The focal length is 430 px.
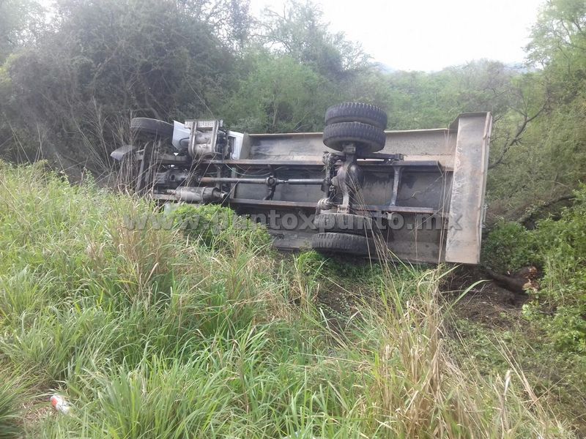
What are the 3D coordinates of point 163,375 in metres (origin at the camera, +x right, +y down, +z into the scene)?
(-0.64, 0.77, 2.11)

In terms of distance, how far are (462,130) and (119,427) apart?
409 centimetres

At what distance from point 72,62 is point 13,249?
22.8ft

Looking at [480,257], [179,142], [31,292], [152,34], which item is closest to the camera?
[31,292]

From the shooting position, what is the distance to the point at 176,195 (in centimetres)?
581

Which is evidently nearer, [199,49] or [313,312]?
[313,312]

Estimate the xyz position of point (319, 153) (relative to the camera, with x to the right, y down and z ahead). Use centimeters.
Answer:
(39, -96, 618)

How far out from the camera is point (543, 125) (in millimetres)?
7801

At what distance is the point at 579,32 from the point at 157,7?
8941 millimetres

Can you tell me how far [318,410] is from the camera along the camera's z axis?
81.8 inches

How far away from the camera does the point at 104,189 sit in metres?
4.50

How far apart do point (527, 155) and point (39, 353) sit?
812 centimetres

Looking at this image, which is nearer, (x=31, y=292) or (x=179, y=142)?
(x=31, y=292)

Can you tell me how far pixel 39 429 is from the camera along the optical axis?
6.35 ft

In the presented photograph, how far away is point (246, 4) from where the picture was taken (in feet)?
40.9

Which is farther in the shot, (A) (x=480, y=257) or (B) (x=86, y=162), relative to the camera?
(B) (x=86, y=162)

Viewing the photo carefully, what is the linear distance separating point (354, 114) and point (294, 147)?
6.37ft

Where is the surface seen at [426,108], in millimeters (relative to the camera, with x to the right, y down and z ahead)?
(4117, -3417, 13117)

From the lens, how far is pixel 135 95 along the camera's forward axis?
374 inches

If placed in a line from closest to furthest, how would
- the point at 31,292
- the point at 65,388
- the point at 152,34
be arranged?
the point at 65,388
the point at 31,292
the point at 152,34

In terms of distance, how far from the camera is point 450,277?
4.45 m

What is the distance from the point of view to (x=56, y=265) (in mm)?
3137

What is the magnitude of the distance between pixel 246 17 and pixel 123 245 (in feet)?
37.1
